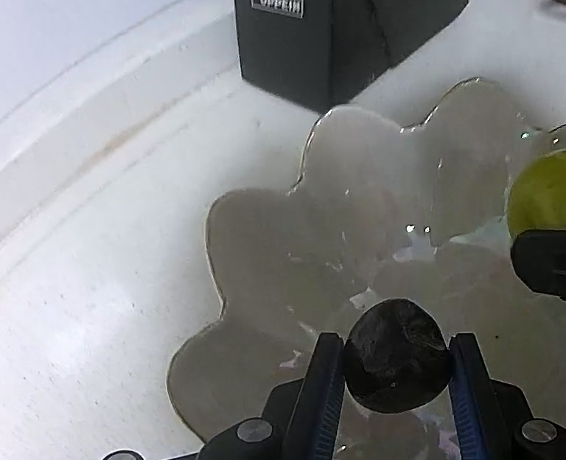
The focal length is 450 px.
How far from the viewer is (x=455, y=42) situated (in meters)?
0.300

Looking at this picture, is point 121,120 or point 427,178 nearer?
point 427,178

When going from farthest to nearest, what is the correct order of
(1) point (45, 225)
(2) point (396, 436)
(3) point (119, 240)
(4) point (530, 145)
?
1. (1) point (45, 225)
2. (3) point (119, 240)
3. (4) point (530, 145)
4. (2) point (396, 436)

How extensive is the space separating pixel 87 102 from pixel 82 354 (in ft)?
0.507

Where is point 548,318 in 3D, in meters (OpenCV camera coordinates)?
(0.106, 0.037, 0.158)

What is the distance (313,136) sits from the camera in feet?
0.563

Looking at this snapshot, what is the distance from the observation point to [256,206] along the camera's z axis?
163 millimetres

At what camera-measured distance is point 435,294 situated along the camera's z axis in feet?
0.588

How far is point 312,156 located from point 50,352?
0.565 ft

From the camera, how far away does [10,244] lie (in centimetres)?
27.0

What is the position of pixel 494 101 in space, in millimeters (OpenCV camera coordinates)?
(86, -55, 168)

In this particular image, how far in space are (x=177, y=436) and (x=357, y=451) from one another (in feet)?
0.262

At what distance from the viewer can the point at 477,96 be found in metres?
0.169

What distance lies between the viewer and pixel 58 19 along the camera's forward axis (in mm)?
233

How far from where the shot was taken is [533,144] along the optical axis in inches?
6.57

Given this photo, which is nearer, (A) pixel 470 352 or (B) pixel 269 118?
(A) pixel 470 352

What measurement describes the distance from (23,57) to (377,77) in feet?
0.758
